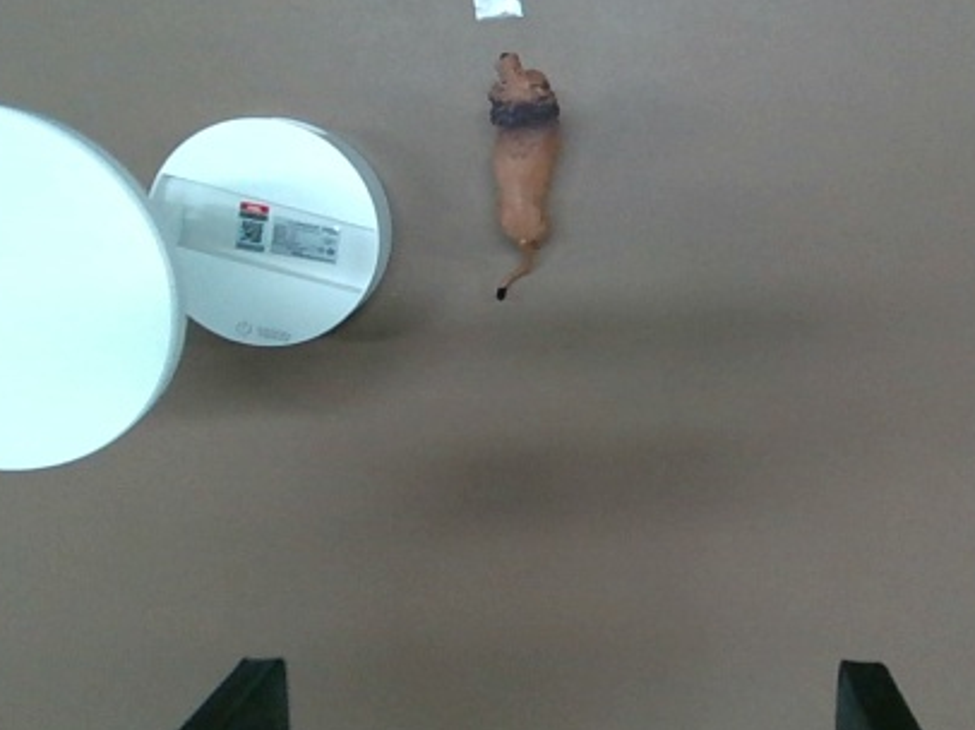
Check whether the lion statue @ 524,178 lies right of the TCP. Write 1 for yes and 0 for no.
0
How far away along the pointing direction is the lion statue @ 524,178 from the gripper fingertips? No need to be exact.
31 cm
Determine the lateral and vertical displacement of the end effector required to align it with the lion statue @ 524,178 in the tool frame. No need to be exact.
left by 4 cm; up by 11 cm
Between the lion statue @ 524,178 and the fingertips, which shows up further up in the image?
the lion statue @ 524,178
